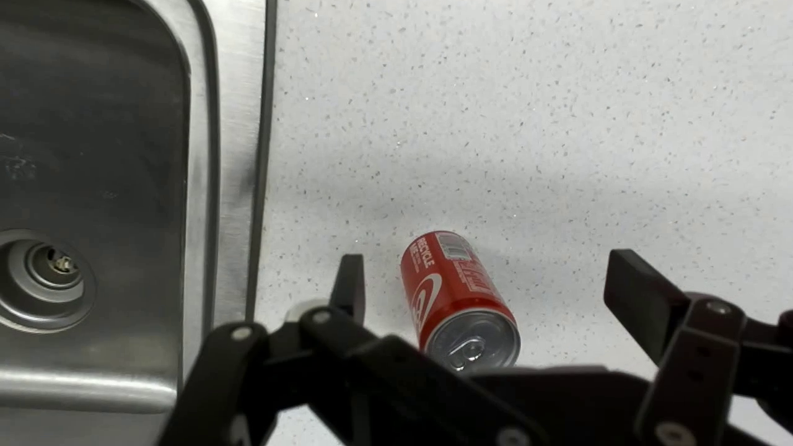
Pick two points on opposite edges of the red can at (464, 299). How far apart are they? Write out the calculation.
Actual span ≈ 5.1 cm
Edges: (412, 314), (497, 291)
Span in pixels = √((497 − 412)² + (314 − 291)²) = 88 px
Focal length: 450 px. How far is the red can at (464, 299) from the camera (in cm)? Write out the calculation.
Distance = focal length × actual span / span in pixels = 450 × 5.1 / 88 = 26.1 cm
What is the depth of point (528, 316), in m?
0.374
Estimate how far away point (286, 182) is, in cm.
30.4
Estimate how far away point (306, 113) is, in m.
0.289
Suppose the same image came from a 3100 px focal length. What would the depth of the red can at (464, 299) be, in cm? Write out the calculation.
Distance = focal length × actual span / span in pixels = 3100 × 5.1 / 88 = 179.7 cm
